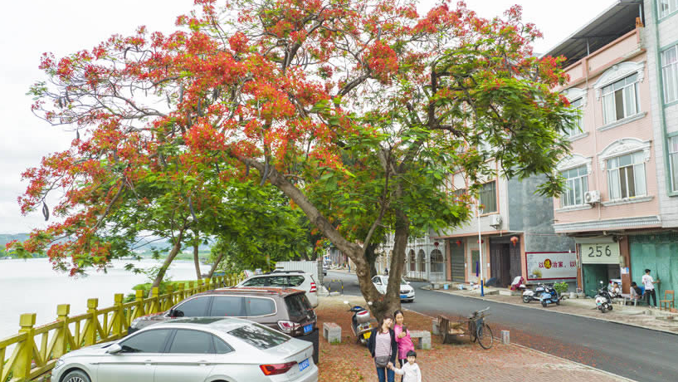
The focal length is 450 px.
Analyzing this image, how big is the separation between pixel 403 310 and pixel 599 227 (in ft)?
35.3

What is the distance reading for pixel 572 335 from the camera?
14559mm

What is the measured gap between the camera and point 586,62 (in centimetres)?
2312

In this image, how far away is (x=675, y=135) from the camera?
1845 cm

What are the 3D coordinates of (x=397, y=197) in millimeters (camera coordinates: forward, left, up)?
(11897, -1566, -165)

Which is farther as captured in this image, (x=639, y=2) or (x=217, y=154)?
(x=639, y=2)

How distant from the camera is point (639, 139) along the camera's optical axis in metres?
20.1

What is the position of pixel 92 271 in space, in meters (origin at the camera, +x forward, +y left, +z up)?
(10.87, 5.92, -1.94)

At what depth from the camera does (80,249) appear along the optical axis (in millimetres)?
10076

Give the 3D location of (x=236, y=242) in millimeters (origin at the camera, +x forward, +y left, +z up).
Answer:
(16978, 3878, -1924)

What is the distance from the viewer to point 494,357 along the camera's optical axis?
1113 cm

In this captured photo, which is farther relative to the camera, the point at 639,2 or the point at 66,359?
the point at 639,2

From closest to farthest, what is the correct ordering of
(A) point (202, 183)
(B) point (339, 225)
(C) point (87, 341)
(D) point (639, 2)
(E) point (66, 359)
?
(E) point (66, 359) < (C) point (87, 341) < (A) point (202, 183) < (B) point (339, 225) < (D) point (639, 2)

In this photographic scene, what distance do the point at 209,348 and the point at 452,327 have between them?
26.8 feet

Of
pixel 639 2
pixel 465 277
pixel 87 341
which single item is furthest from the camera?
pixel 465 277

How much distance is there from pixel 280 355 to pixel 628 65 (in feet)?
70.9

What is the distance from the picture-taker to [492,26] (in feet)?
42.9

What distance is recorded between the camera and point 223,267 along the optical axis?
3372 centimetres

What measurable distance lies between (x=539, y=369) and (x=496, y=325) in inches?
266

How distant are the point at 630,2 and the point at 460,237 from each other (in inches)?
899

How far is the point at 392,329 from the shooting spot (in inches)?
293

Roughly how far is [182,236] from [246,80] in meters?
6.79

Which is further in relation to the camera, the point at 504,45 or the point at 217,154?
the point at 504,45
